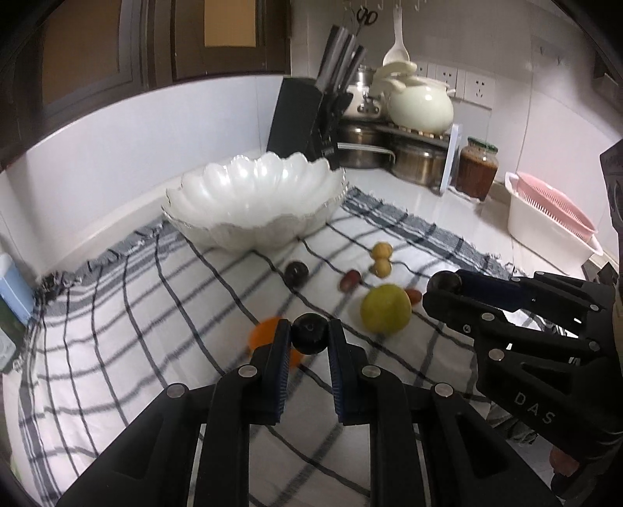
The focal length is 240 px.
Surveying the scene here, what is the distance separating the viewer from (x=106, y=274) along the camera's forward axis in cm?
27.6

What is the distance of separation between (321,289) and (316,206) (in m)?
0.163

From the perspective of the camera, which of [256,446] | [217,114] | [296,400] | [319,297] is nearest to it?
[256,446]

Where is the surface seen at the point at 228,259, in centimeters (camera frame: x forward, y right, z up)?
(30.0, -10.4, 0.7)

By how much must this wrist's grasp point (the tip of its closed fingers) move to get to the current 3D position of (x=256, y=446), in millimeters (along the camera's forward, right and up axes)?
(7, -39, -100)

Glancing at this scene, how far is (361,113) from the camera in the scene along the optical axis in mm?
475

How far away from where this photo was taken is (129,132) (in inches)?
10.89

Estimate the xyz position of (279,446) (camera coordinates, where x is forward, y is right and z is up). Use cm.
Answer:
(13.9, -2.1, -13.4)

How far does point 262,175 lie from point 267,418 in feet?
1.459

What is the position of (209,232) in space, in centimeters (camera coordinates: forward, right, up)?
(24.2, -10.7, 3.5)

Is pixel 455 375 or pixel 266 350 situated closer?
pixel 266 350

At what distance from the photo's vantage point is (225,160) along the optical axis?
0.475 meters

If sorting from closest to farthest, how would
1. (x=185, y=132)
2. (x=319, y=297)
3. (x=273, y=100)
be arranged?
1. (x=319, y=297)
2. (x=185, y=132)
3. (x=273, y=100)

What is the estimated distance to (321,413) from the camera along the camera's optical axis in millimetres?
160

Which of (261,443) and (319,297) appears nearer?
(261,443)

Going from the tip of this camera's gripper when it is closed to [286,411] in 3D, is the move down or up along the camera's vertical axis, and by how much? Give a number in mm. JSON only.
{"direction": "down", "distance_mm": 79}

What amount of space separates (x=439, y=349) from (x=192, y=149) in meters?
0.517

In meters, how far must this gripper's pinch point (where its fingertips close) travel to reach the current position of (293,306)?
0.115

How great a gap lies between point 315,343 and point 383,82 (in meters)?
0.478

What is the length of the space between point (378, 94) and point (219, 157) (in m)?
0.381

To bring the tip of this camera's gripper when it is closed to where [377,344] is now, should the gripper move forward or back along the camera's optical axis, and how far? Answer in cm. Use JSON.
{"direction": "forward", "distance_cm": 7.7}

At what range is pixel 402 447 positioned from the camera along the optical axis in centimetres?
4.2

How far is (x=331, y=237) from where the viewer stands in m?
0.335

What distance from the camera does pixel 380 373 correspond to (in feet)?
0.240

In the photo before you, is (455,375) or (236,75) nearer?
(455,375)

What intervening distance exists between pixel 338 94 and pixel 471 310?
406 mm

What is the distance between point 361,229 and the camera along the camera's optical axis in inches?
13.82
